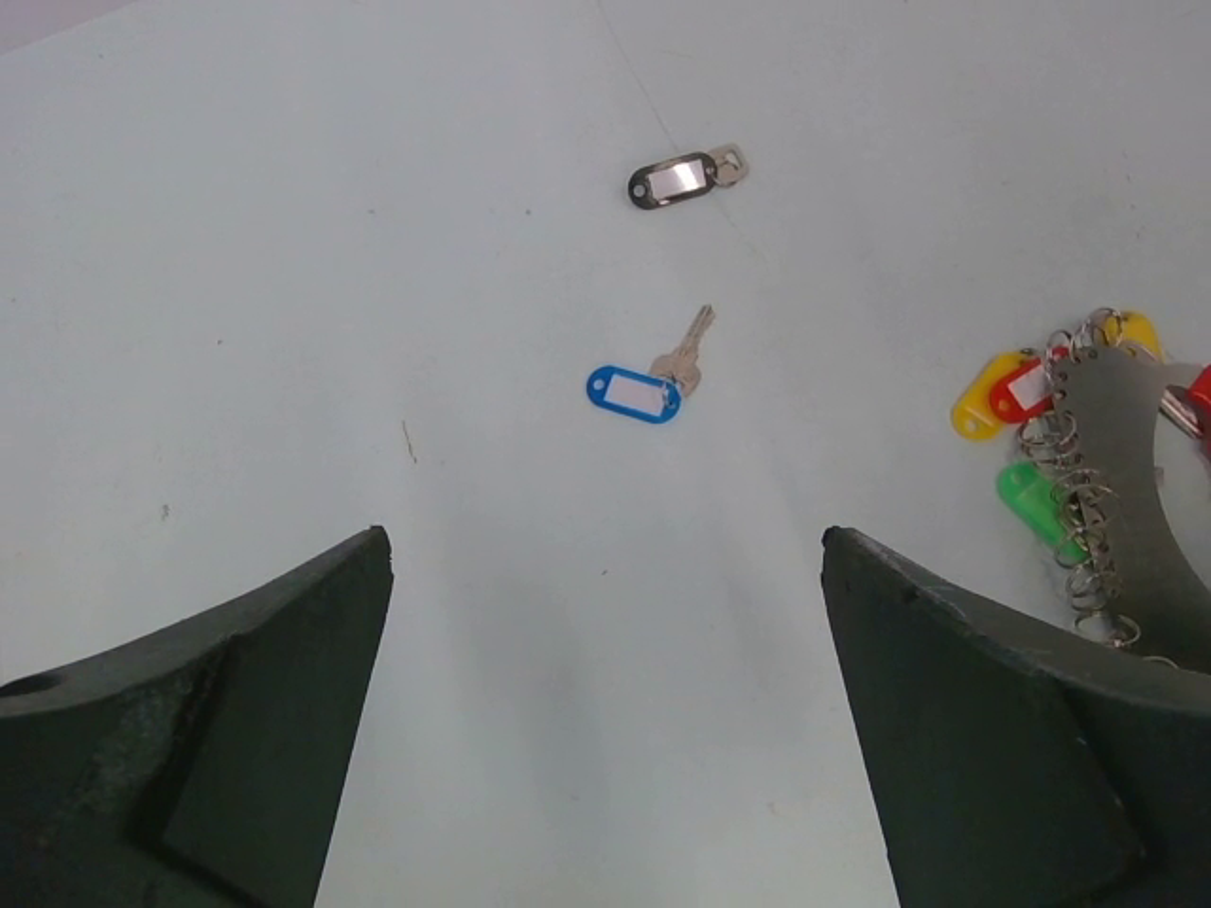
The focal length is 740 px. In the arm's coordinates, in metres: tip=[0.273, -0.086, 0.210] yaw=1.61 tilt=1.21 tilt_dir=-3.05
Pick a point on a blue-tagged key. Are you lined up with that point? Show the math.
Blue-tagged key: pixel (636, 396)
Where the gripper would land if it went straight down: (675, 635)
Gap right in the image ≈ -0.014 m
Gap up in the image ≈ 0.116 m
Image right, in the arm's axes = (cos(yaw), sin(yaw)) = (cos(1.61), sin(1.61)) = (-0.039, 0.999)
Image up, in the arm's axes = (-sin(yaw), cos(yaw)) = (-0.999, -0.039)
Move = gap right × image right + gap up × image up = -0.014 × (-0.039, 0.999) + 0.116 × (-0.999, -0.039) = (-0.115, -0.019) m
New position = tip + move = (0.273, -0.086) + (-0.115, -0.019) = (0.158, -0.105) m
Length of the move = √((-0.115)² + (-0.019)²) = 0.117 m
Lined up (within 0.02 m)? 0.117 ≥ 0.02, so no
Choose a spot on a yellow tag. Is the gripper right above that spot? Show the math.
Yellow tag: pixel (973, 417)
Where the gripper would land if it went straight down: (675, 635)
Gap right in the image ≈ 0.143 m
Gap up in the image ≈ 0.096 m
Image right, in the arm's axes = (cos(yaw), sin(yaw)) = (cos(1.61), sin(1.61)) = (-0.039, 0.999)
Image up, in the arm's axes = (-sin(yaw), cos(yaw)) = (-0.999, -0.039)
Move = gap right × image right + gap up × image up = 0.143 × (-0.039, 0.999) + 0.096 × (-0.999, -0.039) = (-0.101, 0.139) m
New position = tip + move = (0.273, -0.086) + (-0.101, 0.139) = (0.172, 0.053) m
Length of the move = √((-0.101)² + 0.139²) = 0.172 m
Lined up (within 0.02 m)? 0.172 ≥ 0.02, so no
